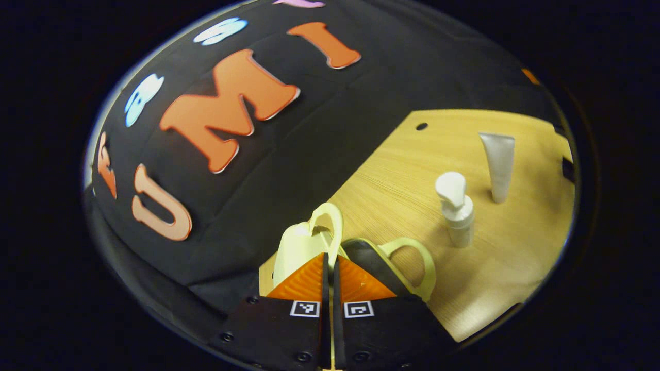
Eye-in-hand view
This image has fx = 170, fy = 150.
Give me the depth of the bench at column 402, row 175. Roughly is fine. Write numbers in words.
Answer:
Thirty-nine centimetres.
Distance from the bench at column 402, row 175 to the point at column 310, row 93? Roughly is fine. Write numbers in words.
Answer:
Thirty-six centimetres.
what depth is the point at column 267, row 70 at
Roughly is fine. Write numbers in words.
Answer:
Thirty centimetres.
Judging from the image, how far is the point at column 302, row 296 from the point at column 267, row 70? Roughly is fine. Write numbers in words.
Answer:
Fifty centimetres.
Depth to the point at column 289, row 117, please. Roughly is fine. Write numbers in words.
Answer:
Forty-one centimetres.
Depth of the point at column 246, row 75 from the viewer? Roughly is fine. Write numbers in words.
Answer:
Twenty-nine centimetres.
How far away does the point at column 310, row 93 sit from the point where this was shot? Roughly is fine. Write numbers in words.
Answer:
Thirty-nine centimetres.
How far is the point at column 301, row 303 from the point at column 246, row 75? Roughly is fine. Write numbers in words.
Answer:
Fifty centimetres.
